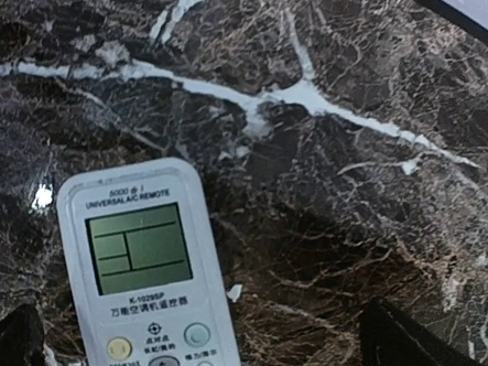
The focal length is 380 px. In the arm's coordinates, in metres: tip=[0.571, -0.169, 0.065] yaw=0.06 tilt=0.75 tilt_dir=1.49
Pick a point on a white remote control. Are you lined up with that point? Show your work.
White remote control: at (147, 275)
Going straight down, the gripper lands at: (196, 317)
Offset right in the picture ~ -0.015 m
Offset up in the picture ~ 0.014 m
Picture right, in the arm's axes = (cos(yaw), sin(yaw)) = (cos(0.06), sin(0.06)) = (0.998, 0.060)
Picture up, in the arm's axes = (-sin(yaw), cos(yaw)) = (-0.060, 0.998)
Move = offset right * picture right + offset up * picture up = -0.015 * (0.998, 0.060) + 0.014 * (-0.060, 0.998) = (-0.016, 0.013) m
Target = tip + move = (0.571, -0.169) + (-0.016, 0.013) = (0.555, -0.156) m
Distance to move = sqrt((-0.016)**2 + 0.013**2) = 0.021 m
Lined up (within 0.02 m)? 0.021 >= 0.02, so no
